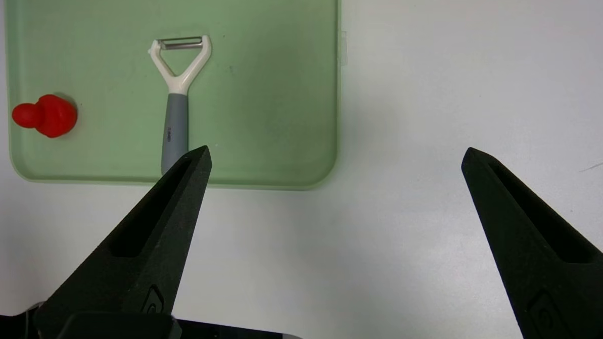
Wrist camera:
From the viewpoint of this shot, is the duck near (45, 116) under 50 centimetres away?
Yes.
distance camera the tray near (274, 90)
About 30.9 centimetres.
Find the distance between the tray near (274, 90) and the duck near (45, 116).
About 24.6 centimetres.
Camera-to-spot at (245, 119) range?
About 31.7 centimetres.
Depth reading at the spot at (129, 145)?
About 35.0 centimetres.
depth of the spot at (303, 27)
About 30.0 centimetres.
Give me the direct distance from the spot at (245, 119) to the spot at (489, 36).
About 22.2 centimetres.
